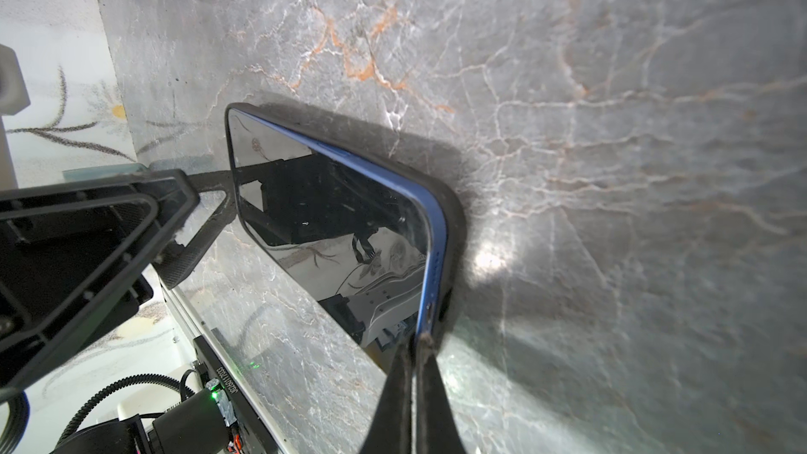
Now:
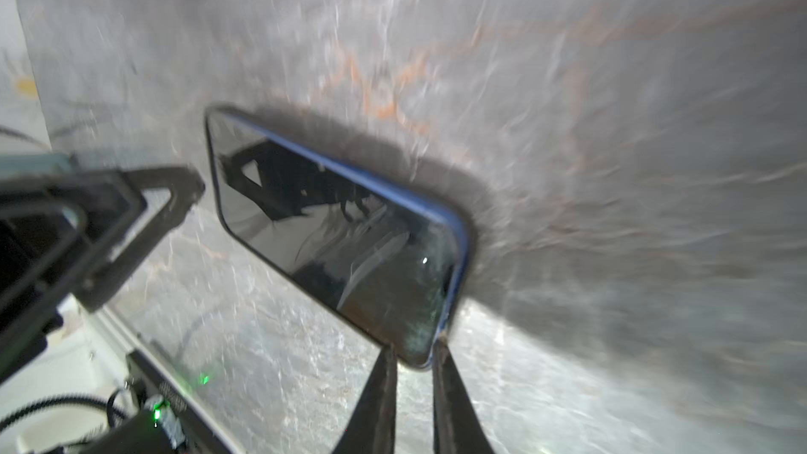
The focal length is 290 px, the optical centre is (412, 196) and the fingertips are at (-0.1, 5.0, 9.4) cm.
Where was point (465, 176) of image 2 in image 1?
[448, 133]
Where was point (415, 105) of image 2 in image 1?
[393, 57]
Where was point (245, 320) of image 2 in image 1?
[271, 307]
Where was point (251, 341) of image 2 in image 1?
[278, 329]
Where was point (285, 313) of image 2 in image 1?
[301, 302]
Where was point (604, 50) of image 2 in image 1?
out of view
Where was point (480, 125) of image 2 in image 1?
[461, 64]
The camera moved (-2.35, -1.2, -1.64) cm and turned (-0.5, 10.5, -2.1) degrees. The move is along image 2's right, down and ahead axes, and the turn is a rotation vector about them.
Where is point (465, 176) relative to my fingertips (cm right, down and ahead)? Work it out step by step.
Same point in image 1: (448, 133)
Lens distortion: small
With the camera's turn undone = (448, 133) rotated by (0.5, -10.5, 2.1) degrees = (397, 131)
Parallax in x = 397 - 465 = -68 px
Pixels from centre = 397 - 412 = -15 px
Depth = (focal length * move right - pixels from centre * move ahead) / parallax = (290 * (-2.35) - (-15) * (-1.64)) / (-68) = (-681.5 - 24.6) / (-68) = -706.1 / (-68) = 10.4 cm
Right of the camera = (x - centre x) * depth / focal length = (465 - 412) * 10.4 / 290 = 1.9 cm
Down from the camera = (y - centre y) * depth / focal length = (176 - 196) * 10.4 / 290 = -0.7 cm
Offset = (right, down, depth) - fingertips = (1.9, -0.7, 10.4) - (-0.1, 5.0, 9.4) = (2.0, -5.7, 1.0) cm
If I closed now, would that point be between the fingertips? no
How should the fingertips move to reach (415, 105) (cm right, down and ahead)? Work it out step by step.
Same point in image 1: (393, 57)
Lens distortion: small
With the camera's turn undone = (393, 57) rotated by (0.5, -10.5, 2.1) degrees = (344, 48)
Parallax in x = 344 - 415 = -71 px
Pixels from centre = 344 - 412 = -68 px
Depth = (focal length * move right - pixels from centre * move ahead) / parallax = (290 * (-2.35) - (-68) * (-1.64)) / (-71) = (-681.5 - 111.52) / (-71) = -793.02 / (-71) = 11.2 cm
Right of the camera ~ 0.1 cm
Down from the camera ~ -3.3 cm
Offset = (right, down, depth) - fingertips = (0.1, -3.3, 11.2) - (-0.1, 5.0, 9.4) = (0.2, -8.3, 1.8) cm
If I closed now, would that point be between the fingertips? no
